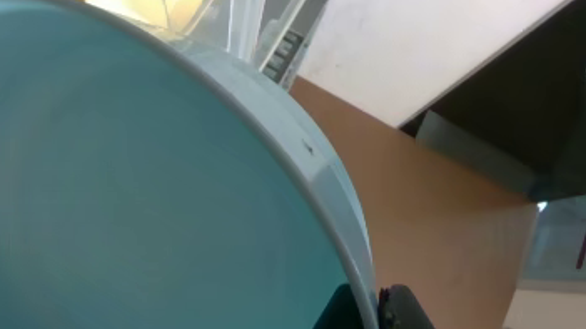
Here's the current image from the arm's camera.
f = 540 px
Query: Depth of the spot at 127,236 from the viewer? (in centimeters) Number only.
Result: 13.8
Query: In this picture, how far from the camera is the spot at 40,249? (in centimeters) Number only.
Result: 13.9
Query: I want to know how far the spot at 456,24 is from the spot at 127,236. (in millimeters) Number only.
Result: 728
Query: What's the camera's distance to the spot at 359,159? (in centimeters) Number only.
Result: 137.8
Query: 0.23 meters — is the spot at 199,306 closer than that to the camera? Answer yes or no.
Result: Yes.
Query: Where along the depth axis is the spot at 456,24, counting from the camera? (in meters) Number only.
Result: 0.770
